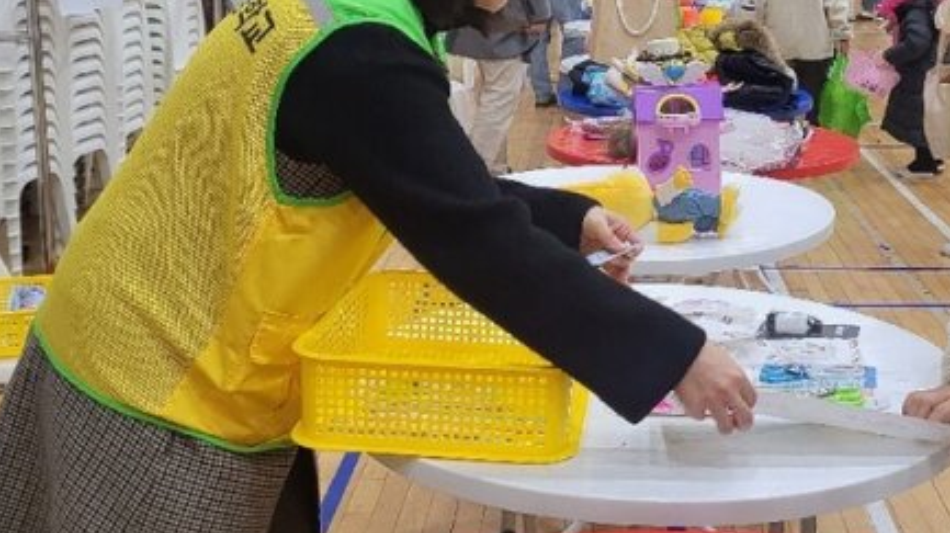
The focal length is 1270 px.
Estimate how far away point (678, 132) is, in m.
2.24
